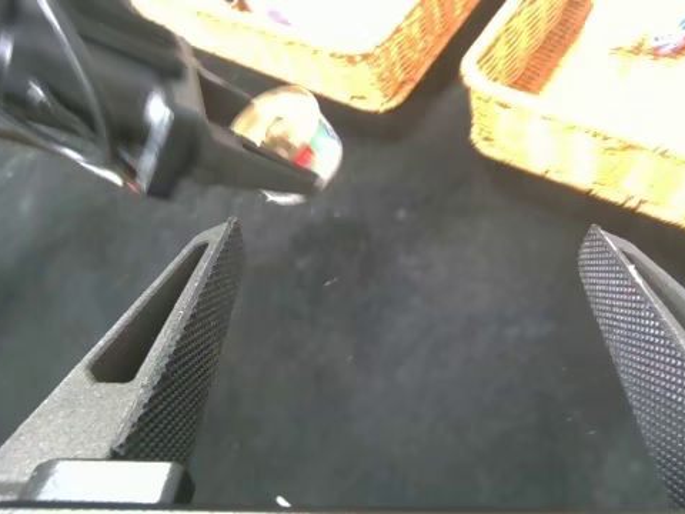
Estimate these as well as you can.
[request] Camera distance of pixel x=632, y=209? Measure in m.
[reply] 0.287 meters
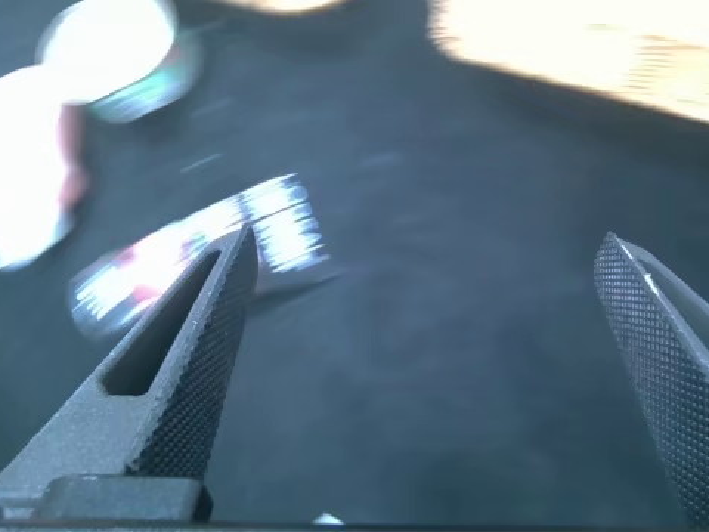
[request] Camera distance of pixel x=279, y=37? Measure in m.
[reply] 0.313 meters
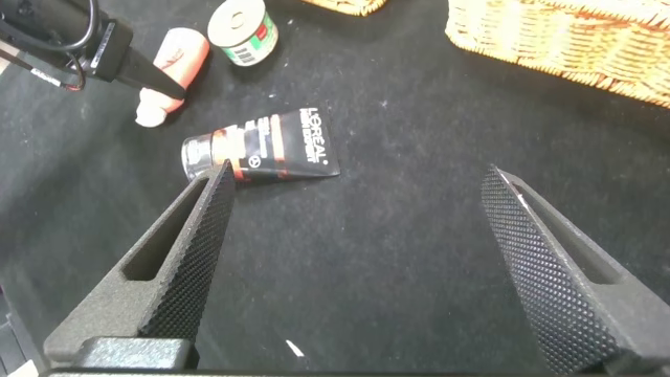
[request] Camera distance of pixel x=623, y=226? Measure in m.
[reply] 0.206 meters
